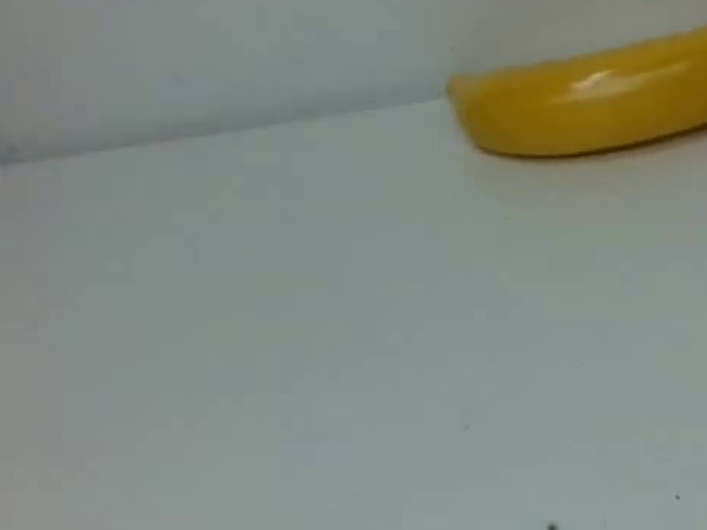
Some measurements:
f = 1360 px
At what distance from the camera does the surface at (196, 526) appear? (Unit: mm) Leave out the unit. 383
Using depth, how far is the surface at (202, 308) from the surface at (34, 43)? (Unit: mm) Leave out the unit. 172
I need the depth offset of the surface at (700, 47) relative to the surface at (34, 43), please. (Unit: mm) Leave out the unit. -102
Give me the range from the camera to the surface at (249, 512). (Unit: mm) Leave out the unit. 383
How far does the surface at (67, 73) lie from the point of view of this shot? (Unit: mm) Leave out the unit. 592
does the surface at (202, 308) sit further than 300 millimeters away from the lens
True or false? True
